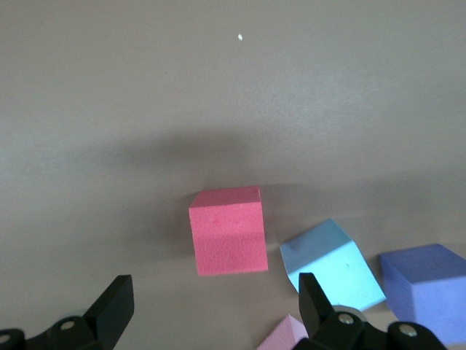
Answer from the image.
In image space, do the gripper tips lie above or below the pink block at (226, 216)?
Below.
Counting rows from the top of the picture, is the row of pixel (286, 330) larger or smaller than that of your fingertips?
Larger.
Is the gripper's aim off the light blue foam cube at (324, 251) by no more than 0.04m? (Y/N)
N.
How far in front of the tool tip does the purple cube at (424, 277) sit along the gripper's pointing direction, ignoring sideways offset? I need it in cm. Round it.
7cm.
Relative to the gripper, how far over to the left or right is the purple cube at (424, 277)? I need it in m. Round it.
Right by 0.17m.
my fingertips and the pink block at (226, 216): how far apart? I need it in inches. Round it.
3in.
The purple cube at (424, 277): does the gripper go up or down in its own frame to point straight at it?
Down.
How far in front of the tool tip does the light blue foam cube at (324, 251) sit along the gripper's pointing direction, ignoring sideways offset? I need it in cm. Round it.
7cm.
